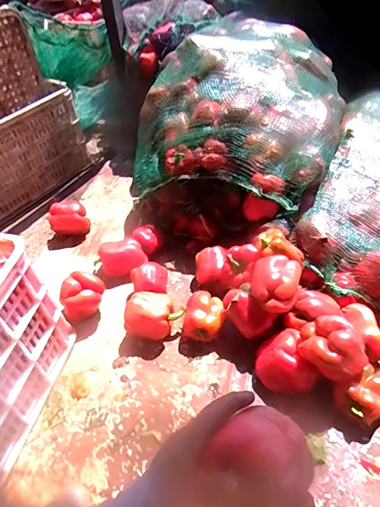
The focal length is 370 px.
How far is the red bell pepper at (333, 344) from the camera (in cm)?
66.2
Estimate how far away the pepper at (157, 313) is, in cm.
82.2
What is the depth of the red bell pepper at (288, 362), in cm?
71.4
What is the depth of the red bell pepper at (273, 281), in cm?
73.6
